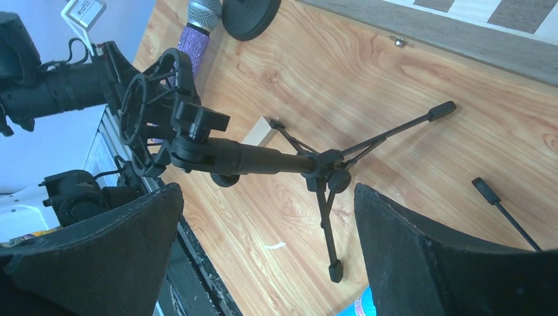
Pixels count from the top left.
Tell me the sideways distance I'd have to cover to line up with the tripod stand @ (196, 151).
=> left: 35 mm
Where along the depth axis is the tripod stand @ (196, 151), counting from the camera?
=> 146 mm
